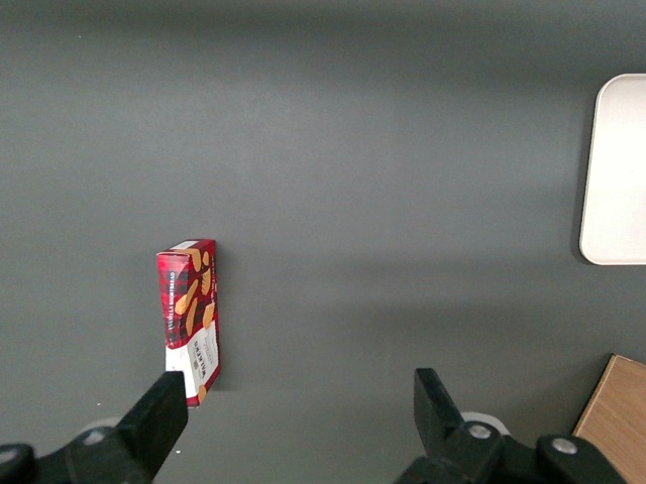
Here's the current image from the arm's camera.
[request] Nearer to camera: the biscuit box near x=190, y=318, or point x=415, y=332? Tell me briefly.
[reply] The biscuit box near x=190, y=318 sits closer.
[request] Where along the depth axis is point x=391, y=124, counting from the camera, in centimetres? Tell me briefly.
[reply] I'd say 53.0 centimetres.
[request] What's the range from the camera to point x=389, y=72, in centimetres? Tell me briefly.
[reply] About 51.9 centimetres from the camera.
[request] Give me the range from the camera to point x=244, y=246. Measure in centimetres. Tell me briefly.
[reply] Estimated at 55.3 centimetres.
[request] How far off is point x=595, y=201 from whoever took this picture, in centimetres? Tell me briefly.
[reply] 54.9 centimetres or so.
